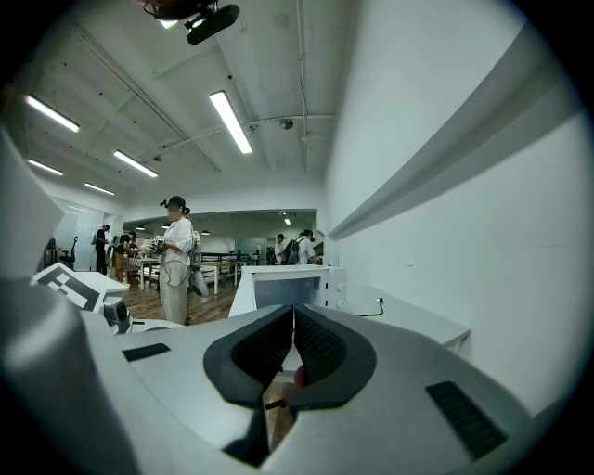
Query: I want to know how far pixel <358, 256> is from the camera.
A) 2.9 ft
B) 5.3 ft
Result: B) 5.3 ft
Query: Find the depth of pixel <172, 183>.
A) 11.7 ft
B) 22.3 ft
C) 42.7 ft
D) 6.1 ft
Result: A) 11.7 ft
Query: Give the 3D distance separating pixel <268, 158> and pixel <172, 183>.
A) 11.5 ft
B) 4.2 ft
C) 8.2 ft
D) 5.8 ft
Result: A) 11.5 ft
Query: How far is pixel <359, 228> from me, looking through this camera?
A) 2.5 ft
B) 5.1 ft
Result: B) 5.1 ft
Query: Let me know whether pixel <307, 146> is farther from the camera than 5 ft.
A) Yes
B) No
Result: A) Yes
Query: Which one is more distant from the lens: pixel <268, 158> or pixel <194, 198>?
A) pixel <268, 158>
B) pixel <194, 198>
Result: B) pixel <194, 198>
